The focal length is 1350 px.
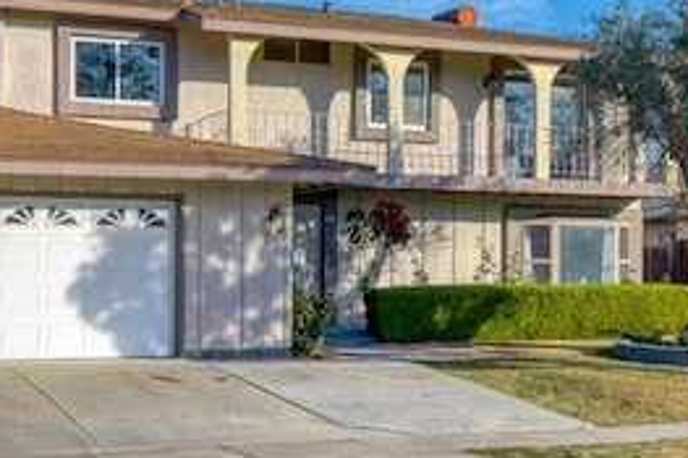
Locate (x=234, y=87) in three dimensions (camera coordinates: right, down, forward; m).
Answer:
(-1.86, -2.40, 23.28)

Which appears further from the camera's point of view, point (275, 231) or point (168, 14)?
point (168, 14)

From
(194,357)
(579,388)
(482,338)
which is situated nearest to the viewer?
(579,388)

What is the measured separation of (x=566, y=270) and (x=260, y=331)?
8.54m

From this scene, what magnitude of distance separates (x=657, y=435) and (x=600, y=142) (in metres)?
8.20

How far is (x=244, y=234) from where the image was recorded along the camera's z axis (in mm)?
19617

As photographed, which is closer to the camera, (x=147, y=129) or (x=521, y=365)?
(x=521, y=365)

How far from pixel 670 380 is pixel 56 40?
12.1m

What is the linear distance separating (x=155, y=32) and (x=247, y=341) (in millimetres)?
6950

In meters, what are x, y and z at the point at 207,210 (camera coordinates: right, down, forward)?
(-1.93, -0.26, 19.43)

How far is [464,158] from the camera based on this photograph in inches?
1015

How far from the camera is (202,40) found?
79.0 feet

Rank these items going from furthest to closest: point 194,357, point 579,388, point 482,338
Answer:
point 482,338, point 194,357, point 579,388

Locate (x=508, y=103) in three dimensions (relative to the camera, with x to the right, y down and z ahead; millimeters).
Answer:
(3256, -2478, 26549)

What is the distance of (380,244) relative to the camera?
2494 cm

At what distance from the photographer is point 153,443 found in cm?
1266

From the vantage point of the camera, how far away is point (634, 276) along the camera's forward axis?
26770 millimetres

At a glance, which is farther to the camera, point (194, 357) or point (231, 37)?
point (231, 37)

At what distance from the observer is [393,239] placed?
24.7 meters

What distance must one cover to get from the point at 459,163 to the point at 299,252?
354 centimetres

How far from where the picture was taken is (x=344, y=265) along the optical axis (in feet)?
81.6

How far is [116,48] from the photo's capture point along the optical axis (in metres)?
23.8

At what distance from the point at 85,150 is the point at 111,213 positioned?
1077mm
